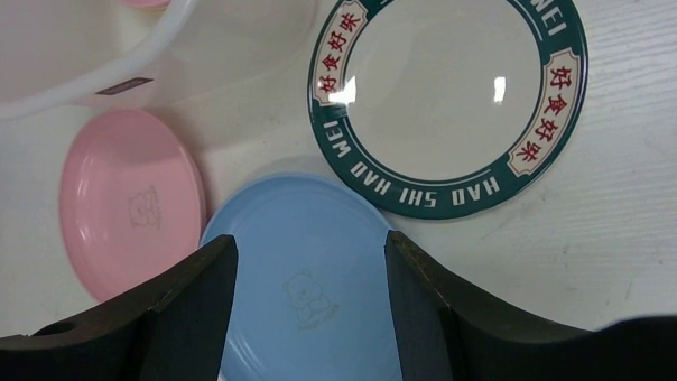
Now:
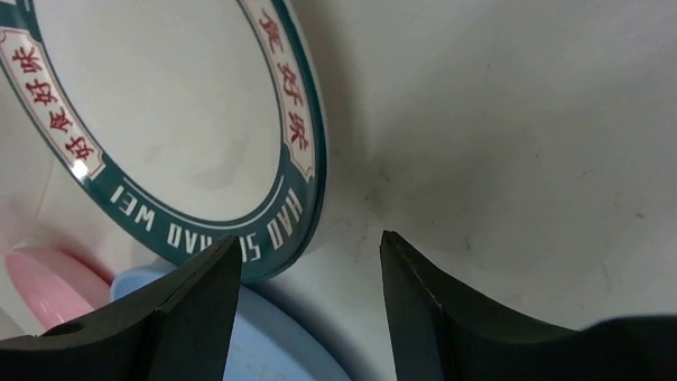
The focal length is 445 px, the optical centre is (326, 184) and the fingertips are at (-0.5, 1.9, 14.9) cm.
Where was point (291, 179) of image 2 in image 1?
[498, 172]
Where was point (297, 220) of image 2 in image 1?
[489, 194]
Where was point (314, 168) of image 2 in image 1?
[531, 171]
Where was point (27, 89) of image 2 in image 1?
[331, 34]
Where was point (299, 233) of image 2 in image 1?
[486, 202]
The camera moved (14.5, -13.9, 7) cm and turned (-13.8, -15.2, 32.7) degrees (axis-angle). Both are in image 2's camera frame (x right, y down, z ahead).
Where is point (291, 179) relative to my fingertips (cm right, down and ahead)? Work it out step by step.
Match in image 1: (498, 172)
Lens distortion: small
Without the rotation = (498, 172) rotated by (13.8, 15.2, -32.7) degrees = (587, -95)
Disparity in x = 587 - 291 = 296 px
Pixels from centre = 587 - 326 = 261 px
Depth = (focal length * move right - pixels from centre * move ahead) / disparity = (445 * 14.5 - 261 * 7) / 296 = (6452.5 - 1827) / 296 = 4625.5 / 296 = 15.6 cm
Right of the camera = (x - centre x) * depth / focal length = (291 - 326) * 15.6 / 445 = -1.2 cm
Down from the camera = (y - centre y) * depth / focal length = (179 - 184) * 15.6 / 445 = -0.2 cm
Offset = (right, down, depth) - fingertips = (-1.2, -0.2, 15.6) - (-0.5, 1.9, 14.9) = (-0.7, -2.1, 0.7) cm
Would the fingertips close on that exact spot? no
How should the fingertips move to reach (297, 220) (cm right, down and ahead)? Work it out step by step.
Match in image 1: (489, 194)
Lens distortion: small
Without the rotation = (489, 194) rotated by (13.8, 15.2, -32.7) degrees = (589, -63)
Disparity in x = 589 - 297 = 292 px
Pixels from centre = 589 - 326 = 263 px
Depth = (focal length * move right - pixels from centre * move ahead) / disparity = (445 * 14.5 - 263 * 7) / 292 = (6452.5 - 1841) / 292 = 4611.5 / 292 = 15.8 cm
Right of the camera = (x - centre x) * depth / focal length = (297 - 326) * 15.8 / 445 = -1.0 cm
Down from the camera = (y - centre y) * depth / focal length = (220 - 184) * 15.8 / 445 = 1.3 cm
Offset = (right, down, depth) - fingertips = (-1.0, 1.3, 15.8) - (-0.5, 1.9, 14.9) = (-0.5, -0.6, 0.9) cm
Would the fingertips close on that exact spot? maybe
